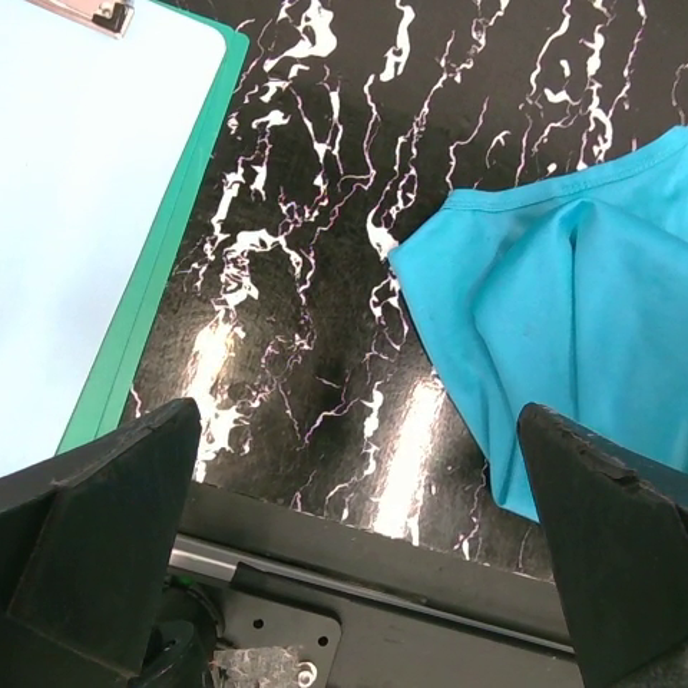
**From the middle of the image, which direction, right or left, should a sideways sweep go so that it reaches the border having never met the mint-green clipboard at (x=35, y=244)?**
right

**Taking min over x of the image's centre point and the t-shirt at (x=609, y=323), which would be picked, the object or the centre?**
the centre

